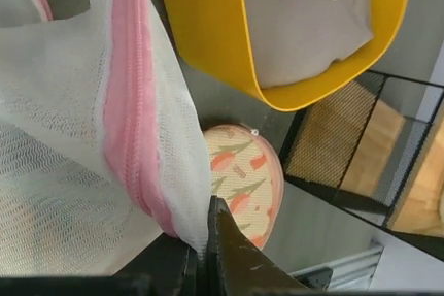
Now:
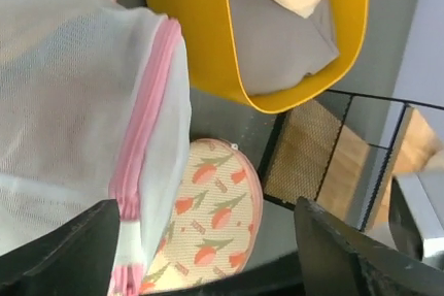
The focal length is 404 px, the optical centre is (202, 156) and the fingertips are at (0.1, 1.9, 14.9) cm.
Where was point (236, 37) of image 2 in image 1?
[251, 27]
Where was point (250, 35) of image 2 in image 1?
[271, 24]
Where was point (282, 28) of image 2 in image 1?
[308, 14]
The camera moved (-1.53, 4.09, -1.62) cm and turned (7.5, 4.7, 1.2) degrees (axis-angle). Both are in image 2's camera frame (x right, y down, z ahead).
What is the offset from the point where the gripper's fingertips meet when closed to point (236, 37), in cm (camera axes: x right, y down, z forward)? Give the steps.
Match in image 1: (251, 27)
Lens distortion: small
Without the rotation = (251, 27) rotated by (-7.5, -4.7, -1.2) degrees = (214, 83)
Shift in y = 83 - 37 = 46 px
Pixels from centre = 83 - 156 = -73 px
Depth = (focal length × move down - pixels from centre × move ahead) / shift = (404 × 4.09 - (-73) × (-1.62)) / 46 = (1652.36 - 118.26) / 46 = 1534.1 / 46 = 33.4 cm
Right of the camera = (x - centre x) × depth / focal length = (236 - 202) × 33.4 / 404 = 2.8 cm
Down from the camera = (y - centre y) × depth / focal length = (37 - 156) × 33.4 / 404 = -9.8 cm
Offset = (right, down, depth) - fingertips = (2.8, -9.8, 33.4) - (0.1, 1.9, 14.9) = (2.7, -11.7, 18.5) cm
Between the fingers? no
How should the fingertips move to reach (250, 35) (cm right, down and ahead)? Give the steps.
Match in image 1: (271, 24)
Lens distortion: small
Without the rotation = (271, 24) rotated by (-7.5, -4.7, -1.2) degrees = (233, 80)
Shift in y = 80 - 35 = 45 px
Pixels from centre = 80 - 156 = -76 px
Depth = (focal length × move down - pixels from centre × move ahead) / shift = (404 × 4.09 - (-76) × (-1.62)) / 45 = (1652.36 - 123.12) / 45 = 1529.24 / 45 = 34.0 cm
Right of the camera = (x - centre x) × depth / focal length = (250 - 202) × 34.0 / 404 = 4.0 cm
Down from the camera = (y - centre y) × depth / focal length = (35 - 156) × 34.0 / 404 = -10.2 cm
Offset = (right, down, depth) - fingertips = (4.0, -10.2, 34.0) - (0.1, 1.9, 14.9) = (3.9, -12.1, 19.1) cm
Between the fingers? no
